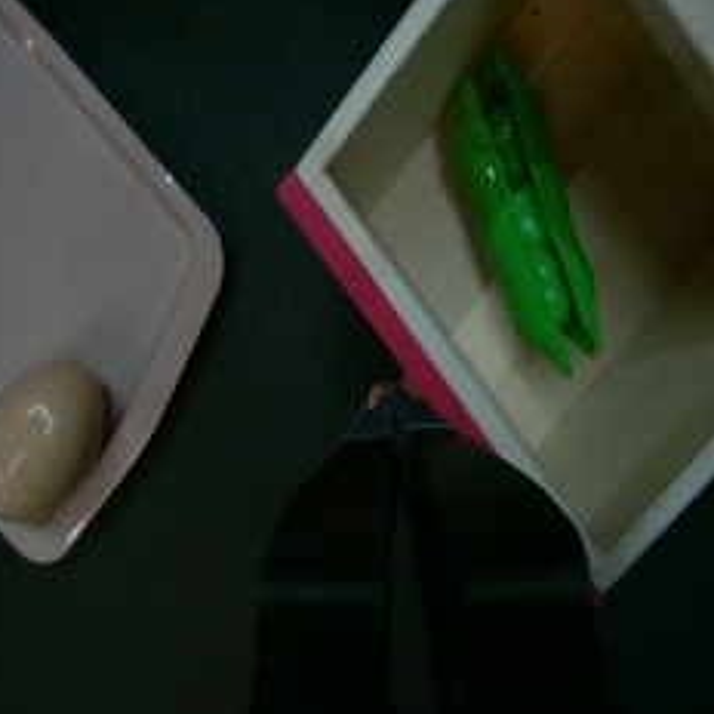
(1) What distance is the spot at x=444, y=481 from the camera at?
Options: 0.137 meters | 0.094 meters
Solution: 0.094 meters
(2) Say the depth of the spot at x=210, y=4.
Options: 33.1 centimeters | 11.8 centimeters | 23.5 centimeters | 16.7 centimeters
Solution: 23.5 centimeters
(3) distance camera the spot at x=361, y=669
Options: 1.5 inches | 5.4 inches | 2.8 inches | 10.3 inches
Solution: 2.8 inches
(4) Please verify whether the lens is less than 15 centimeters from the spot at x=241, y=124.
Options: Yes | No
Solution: No
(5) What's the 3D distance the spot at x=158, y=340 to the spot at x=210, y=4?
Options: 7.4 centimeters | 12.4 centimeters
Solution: 12.4 centimeters
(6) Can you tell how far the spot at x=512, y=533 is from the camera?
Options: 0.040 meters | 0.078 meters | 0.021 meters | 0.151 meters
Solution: 0.078 meters
